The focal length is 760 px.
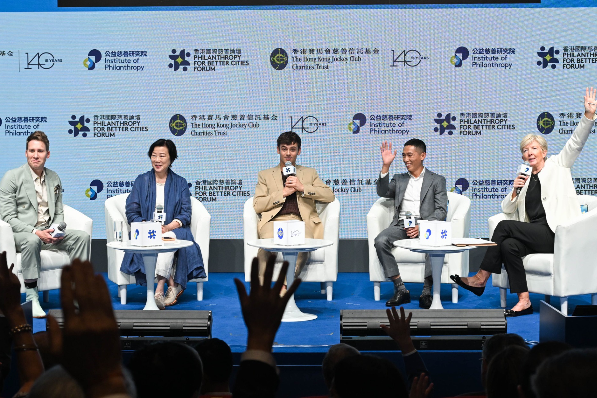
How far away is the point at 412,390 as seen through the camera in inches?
86.8

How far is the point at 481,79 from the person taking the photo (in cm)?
693

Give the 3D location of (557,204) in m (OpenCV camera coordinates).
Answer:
(1.95, 0.04, 5.72)

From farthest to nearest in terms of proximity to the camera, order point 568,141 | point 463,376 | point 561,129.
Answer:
point 561,129 → point 568,141 → point 463,376

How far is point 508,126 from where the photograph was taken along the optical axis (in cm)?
695

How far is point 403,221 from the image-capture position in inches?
240

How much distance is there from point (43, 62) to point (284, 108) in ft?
7.37

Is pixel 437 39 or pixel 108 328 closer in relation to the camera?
pixel 108 328

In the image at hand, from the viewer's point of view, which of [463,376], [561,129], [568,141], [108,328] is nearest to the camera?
[108,328]

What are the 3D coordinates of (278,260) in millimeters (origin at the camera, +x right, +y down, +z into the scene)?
(-149, 465, 5818)

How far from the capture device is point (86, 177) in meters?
7.07

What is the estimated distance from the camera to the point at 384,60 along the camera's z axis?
6.93 meters

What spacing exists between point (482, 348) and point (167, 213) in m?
3.34

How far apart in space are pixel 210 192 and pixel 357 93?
1632mm

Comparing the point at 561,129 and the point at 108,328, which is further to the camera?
the point at 561,129

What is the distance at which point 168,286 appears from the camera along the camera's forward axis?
5972mm

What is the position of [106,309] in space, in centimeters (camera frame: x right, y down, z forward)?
(-24, 14, 97)

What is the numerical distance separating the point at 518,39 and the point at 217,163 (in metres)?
2.96

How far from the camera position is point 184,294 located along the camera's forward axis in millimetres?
6412

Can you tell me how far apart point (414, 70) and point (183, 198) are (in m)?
2.44

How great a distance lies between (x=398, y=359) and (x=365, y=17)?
14.3 feet

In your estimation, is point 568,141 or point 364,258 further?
point 364,258

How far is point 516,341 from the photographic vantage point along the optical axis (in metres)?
2.46
